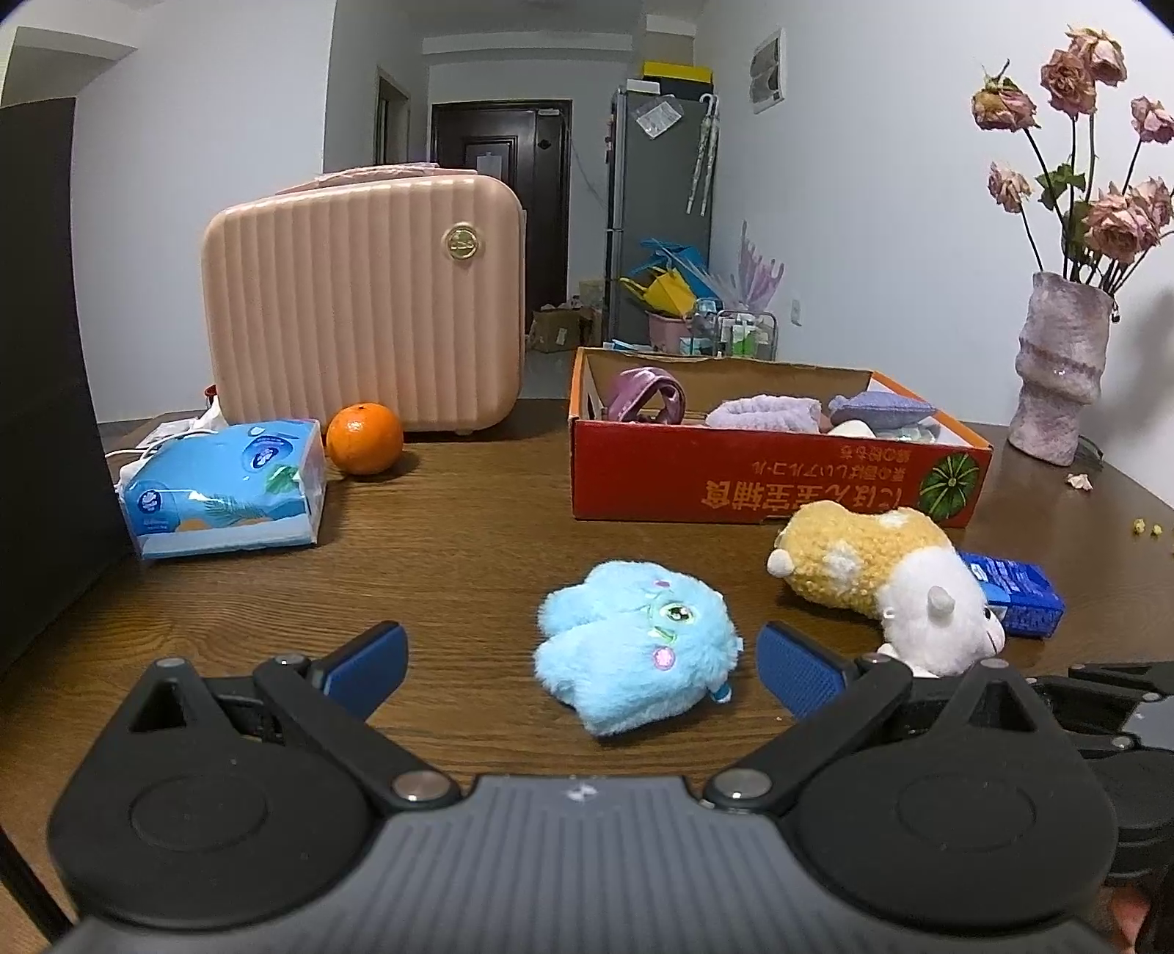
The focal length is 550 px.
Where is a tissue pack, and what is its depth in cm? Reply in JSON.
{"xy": [220, 489], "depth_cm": 28.8}
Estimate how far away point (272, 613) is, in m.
0.26
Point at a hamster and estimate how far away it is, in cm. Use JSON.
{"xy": [880, 580], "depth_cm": 24.2}
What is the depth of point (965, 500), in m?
0.36
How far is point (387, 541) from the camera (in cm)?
33.7
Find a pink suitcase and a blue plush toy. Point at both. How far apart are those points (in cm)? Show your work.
Pink suitcase: at (367, 323), depth ~ 42.8 cm
Blue plush toy: at (638, 646), depth ~ 21.0 cm
Difference in the image plane ~ 29.0 cm
Depth difference = 42.8 - 21.0 = 21.8 cm
Total distance = sqrt(difference in the image plane**2 + depth difference**2) = sqrt(29.0**2 + 21.8**2) = 36.3 cm
